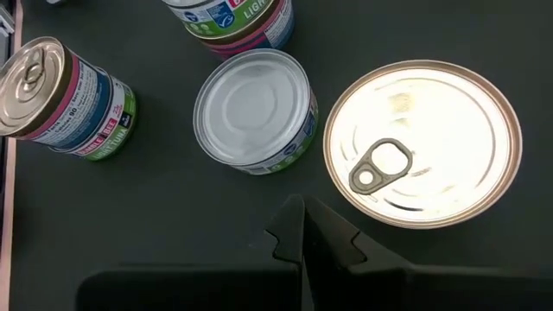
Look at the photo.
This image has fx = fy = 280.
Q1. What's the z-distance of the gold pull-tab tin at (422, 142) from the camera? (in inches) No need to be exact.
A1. Somewhere near 5 in.

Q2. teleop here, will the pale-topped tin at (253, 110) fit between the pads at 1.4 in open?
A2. no

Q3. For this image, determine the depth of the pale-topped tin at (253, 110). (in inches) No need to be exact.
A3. Close to 7 in.

